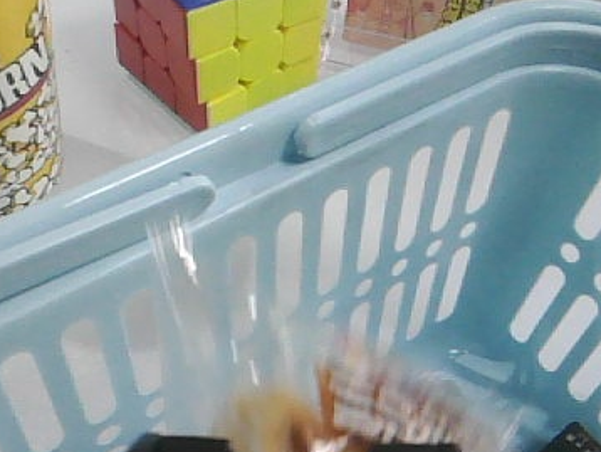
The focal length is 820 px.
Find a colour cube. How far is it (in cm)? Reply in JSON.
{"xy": [219, 15], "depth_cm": 43.4}
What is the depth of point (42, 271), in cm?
22.2
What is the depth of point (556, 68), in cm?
30.0
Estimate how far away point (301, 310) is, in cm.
32.0
